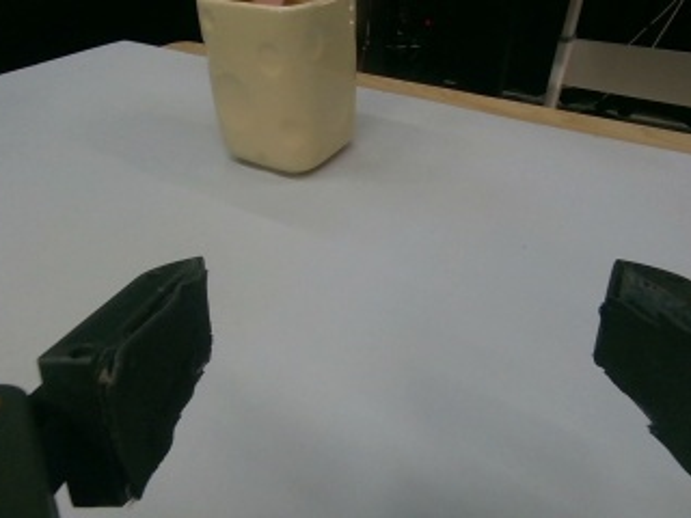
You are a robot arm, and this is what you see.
If you measured from the camera, would the point at x=409, y=184 or the point at x=469, y=350 be closer? Reply in plain English.

When the point at x=409, y=184 and the point at x=469, y=350 are compared by distance to the camera, the closer is the point at x=469, y=350.

Not the pixel distance, the real one: how far is the point at x=374, y=128 from the point at x=450, y=119? Reply in plain English.

In the real scene, the point at x=374, y=128 and the point at x=450, y=119 are separated by 7 cm, point to point.

does the point at x=374, y=128 exceed 60 cm in distance from the camera

nope

how about the point at x=666, y=42, is it farther than 60 cm from the camera

yep

How far is it from the point at x=253, y=260 over to the point at x=666, y=42? Reply in plain English.

The distance from the point at x=253, y=260 to the point at x=666, y=42 is 185 cm.

From the camera, how far is the point at x=253, y=260? Reply in plain English.

The point at x=253, y=260 lies at roughly 26 cm from the camera.

What's the distance to the point at x=214, y=413 from the camera position? Reply in plain English.

The image puts the point at x=214, y=413 at a depth of 19 cm.

